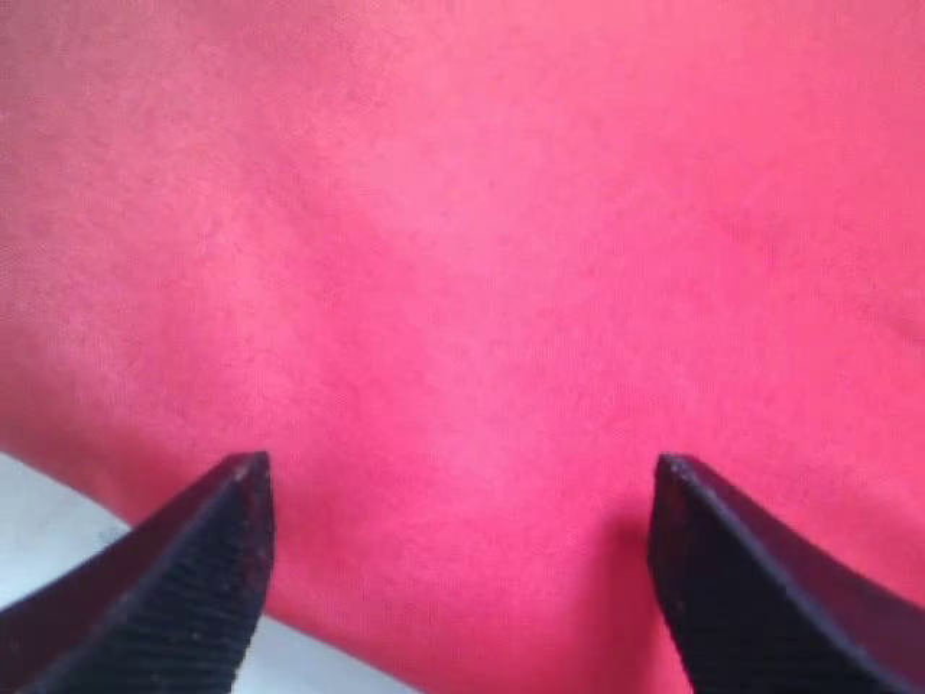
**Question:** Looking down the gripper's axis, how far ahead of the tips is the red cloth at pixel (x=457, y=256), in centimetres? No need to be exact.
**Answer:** Roughly 3 centimetres

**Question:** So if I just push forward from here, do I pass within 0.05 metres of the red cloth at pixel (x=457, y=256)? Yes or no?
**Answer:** Yes

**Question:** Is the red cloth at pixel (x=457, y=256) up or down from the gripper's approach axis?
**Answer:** Up

